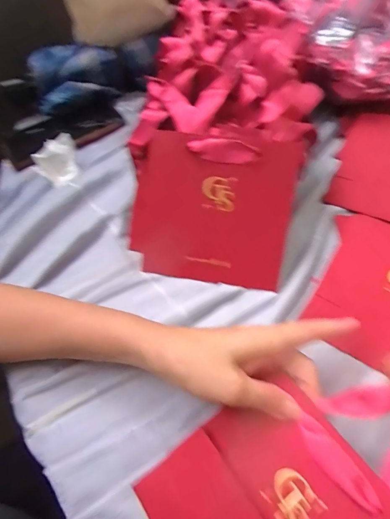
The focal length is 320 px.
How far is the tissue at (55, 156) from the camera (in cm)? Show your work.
Edges: (62, 133), (62, 186)
Physical size ~ 6.5 cm
Size in the image = 186 - 133 = 53 px
Depth = focal length * physical size / size in the image = 320 * 6.5 / 53 = 39.2 cm
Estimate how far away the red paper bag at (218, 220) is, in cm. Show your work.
Edges: (136, 194), (290, 218)
Physical size ~ 15.2 cm
Size in the image = sqrt((290 - 136)**2 + (218 - 194)**2) = 156 px
Depth = focal length * physical size / size in the image = 320 * 15.2 / 156 = 31.2 cm
